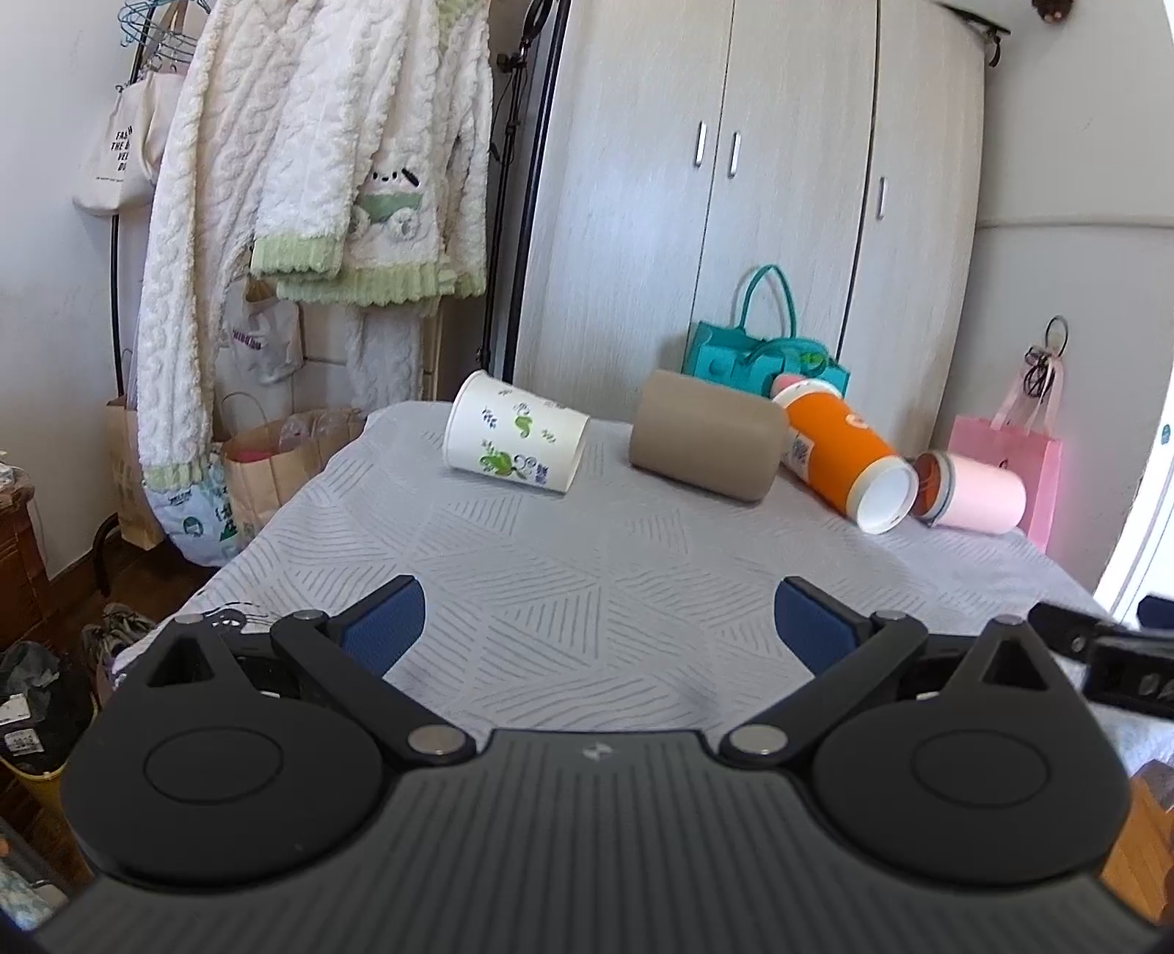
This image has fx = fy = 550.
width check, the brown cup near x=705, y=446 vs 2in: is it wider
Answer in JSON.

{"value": true}

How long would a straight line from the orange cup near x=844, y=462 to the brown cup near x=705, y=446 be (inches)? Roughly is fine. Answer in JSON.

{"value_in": 4}

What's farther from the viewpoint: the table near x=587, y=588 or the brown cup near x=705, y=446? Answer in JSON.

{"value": "brown cup"}

